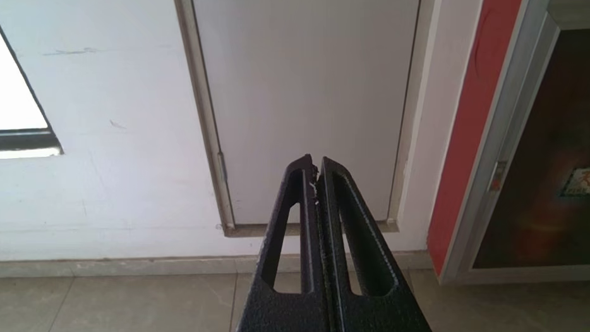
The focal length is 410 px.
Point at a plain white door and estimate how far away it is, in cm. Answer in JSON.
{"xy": [310, 83], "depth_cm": 104.0}
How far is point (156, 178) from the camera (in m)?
1.22
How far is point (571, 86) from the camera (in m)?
0.80
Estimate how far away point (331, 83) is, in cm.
104.1
